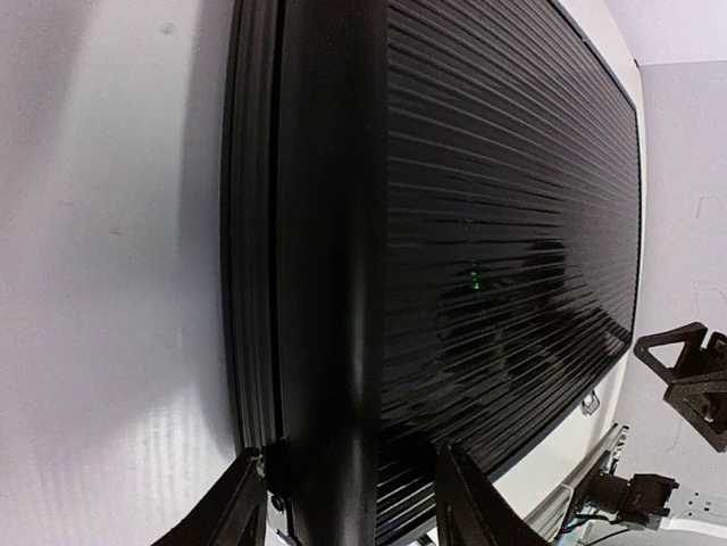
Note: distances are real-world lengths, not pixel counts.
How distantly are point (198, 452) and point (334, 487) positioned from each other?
6.4cm

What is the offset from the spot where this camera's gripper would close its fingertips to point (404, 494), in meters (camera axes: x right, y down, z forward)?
(0.015, 0.013, 0.005)

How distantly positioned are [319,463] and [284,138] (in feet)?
0.228

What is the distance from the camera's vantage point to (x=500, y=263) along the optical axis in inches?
4.82

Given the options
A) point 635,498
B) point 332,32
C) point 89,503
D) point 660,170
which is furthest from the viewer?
point 660,170

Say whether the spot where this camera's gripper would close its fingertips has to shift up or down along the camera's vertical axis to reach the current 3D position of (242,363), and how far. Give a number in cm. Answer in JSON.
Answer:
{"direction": "up", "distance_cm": 2.7}

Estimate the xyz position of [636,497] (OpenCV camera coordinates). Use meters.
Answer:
(0.428, 0.347, 0.401)

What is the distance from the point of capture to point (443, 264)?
10.4 cm

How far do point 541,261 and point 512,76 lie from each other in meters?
0.073

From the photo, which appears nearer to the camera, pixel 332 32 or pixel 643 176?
pixel 332 32

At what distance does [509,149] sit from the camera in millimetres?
125

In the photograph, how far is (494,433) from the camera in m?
0.127

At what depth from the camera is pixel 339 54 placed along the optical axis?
67 millimetres

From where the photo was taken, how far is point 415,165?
0.313 feet

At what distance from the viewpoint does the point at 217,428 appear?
0.122 meters

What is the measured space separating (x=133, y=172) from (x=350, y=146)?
69 mm

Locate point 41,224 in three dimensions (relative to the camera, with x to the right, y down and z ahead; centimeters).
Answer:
(-8.5, -1.1, 8.2)

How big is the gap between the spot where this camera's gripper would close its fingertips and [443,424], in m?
0.031

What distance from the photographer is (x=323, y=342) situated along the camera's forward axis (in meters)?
0.074

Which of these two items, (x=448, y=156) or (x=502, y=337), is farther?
(x=502, y=337)

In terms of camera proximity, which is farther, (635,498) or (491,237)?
(635,498)

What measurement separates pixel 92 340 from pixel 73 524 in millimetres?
69

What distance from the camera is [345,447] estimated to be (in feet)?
0.255

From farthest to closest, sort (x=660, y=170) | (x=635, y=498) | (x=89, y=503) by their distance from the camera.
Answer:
(x=660, y=170) → (x=635, y=498) → (x=89, y=503)

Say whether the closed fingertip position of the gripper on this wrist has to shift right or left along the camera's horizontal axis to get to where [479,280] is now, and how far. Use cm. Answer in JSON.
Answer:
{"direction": "right", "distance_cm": 4.0}

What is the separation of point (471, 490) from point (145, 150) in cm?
12.1

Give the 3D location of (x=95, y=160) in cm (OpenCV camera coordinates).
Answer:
(-7.2, -3.0, 9.0)
